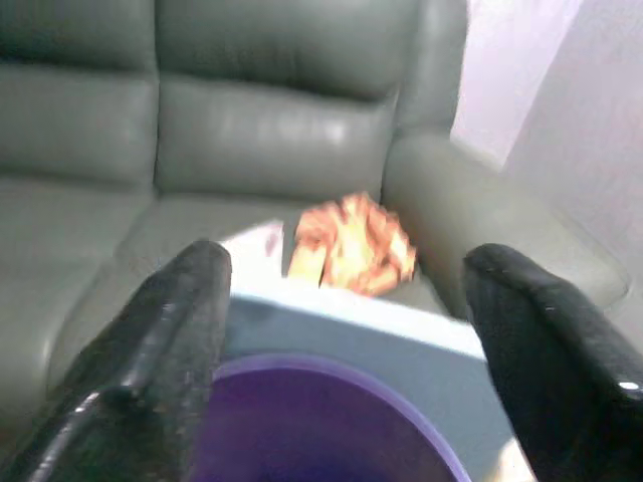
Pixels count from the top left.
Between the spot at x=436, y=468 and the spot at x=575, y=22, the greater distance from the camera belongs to the spot at x=575, y=22.
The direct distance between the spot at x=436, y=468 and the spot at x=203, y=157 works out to 742 millimeters.
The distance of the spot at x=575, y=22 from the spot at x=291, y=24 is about 828 millimeters.
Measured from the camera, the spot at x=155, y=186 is 905 millimeters away.
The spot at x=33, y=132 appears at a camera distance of 840 millimeters.
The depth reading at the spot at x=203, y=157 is 872 millimeters.
